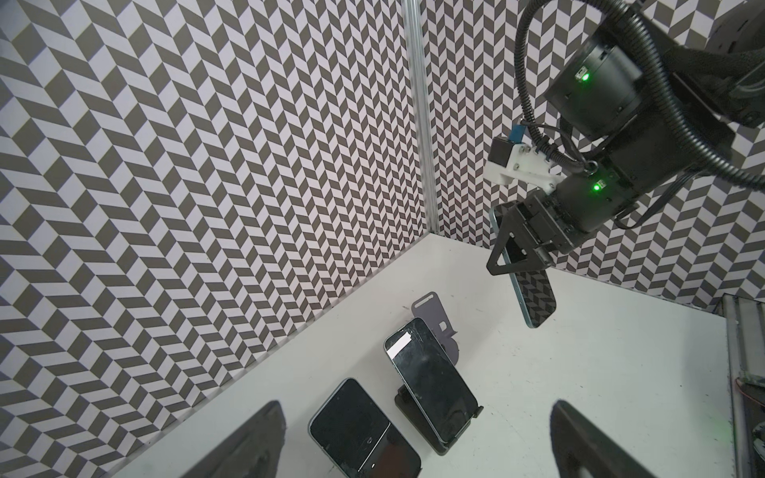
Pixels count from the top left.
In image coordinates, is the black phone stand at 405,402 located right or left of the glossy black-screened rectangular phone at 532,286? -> left
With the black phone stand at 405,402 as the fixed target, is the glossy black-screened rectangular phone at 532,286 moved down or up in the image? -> down
